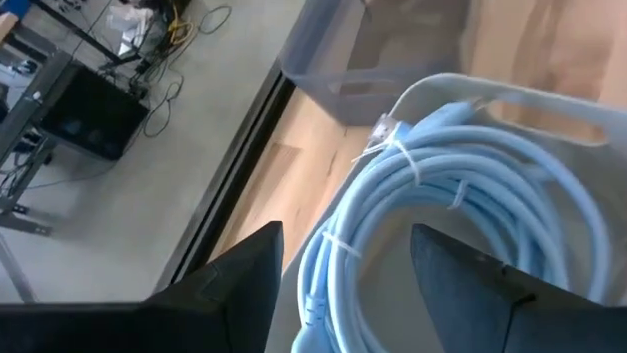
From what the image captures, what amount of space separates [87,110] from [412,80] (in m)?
2.412

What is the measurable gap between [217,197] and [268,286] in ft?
0.868

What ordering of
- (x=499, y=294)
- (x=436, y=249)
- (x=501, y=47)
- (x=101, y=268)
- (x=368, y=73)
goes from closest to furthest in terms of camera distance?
(x=499, y=294), (x=436, y=249), (x=368, y=73), (x=501, y=47), (x=101, y=268)

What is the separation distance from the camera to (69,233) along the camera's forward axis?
2203 mm

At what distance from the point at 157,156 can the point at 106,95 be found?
0.548 metres

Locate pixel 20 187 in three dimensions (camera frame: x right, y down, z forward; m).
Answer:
(-2.069, 0.078, 2.291)

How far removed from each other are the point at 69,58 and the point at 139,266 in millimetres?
1410

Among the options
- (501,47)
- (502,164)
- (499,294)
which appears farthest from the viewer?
(501,47)

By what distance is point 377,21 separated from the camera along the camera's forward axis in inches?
13.98

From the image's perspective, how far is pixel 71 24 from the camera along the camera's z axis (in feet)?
7.925

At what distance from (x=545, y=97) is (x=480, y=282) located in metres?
0.134

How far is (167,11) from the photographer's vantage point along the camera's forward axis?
106.50 inches

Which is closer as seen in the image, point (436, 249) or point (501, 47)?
point (436, 249)

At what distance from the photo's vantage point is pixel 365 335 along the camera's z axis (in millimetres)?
147

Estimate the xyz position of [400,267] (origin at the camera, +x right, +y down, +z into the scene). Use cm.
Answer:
(6.3, 6.5, 23.1)

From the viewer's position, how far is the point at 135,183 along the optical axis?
2.067 m

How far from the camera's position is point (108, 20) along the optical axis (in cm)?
272.3

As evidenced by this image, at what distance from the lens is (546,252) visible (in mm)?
153

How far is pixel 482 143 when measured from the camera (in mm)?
157

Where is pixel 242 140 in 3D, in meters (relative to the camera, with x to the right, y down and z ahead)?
(-0.077, -0.039, 0.351)

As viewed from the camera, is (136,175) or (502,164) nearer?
(502,164)

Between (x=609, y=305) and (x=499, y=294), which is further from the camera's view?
(x=609, y=305)

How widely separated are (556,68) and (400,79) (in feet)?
0.414
